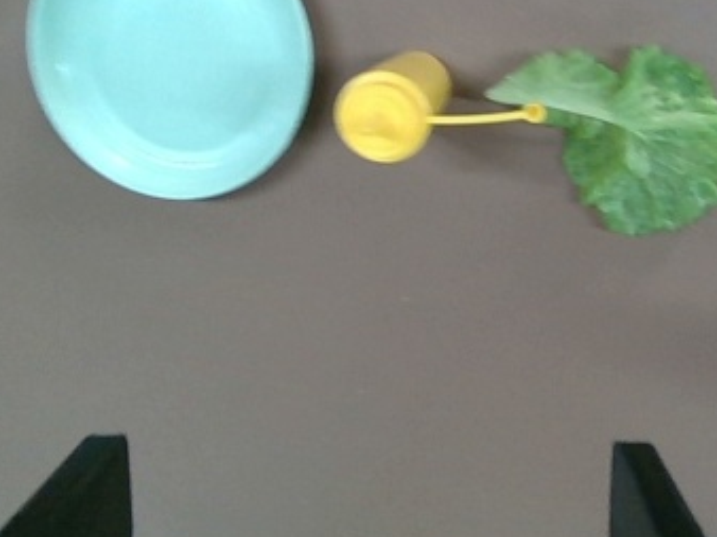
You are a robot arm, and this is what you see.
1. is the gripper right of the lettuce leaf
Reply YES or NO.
NO
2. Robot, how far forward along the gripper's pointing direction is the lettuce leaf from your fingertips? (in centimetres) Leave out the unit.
36.9
